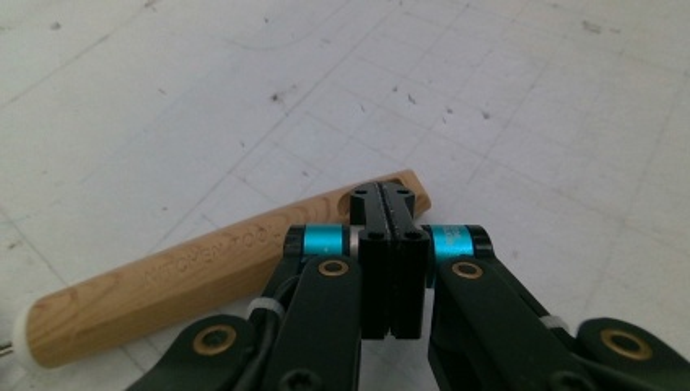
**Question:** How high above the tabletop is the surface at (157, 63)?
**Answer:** 0 mm.

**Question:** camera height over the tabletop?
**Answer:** 111 mm.

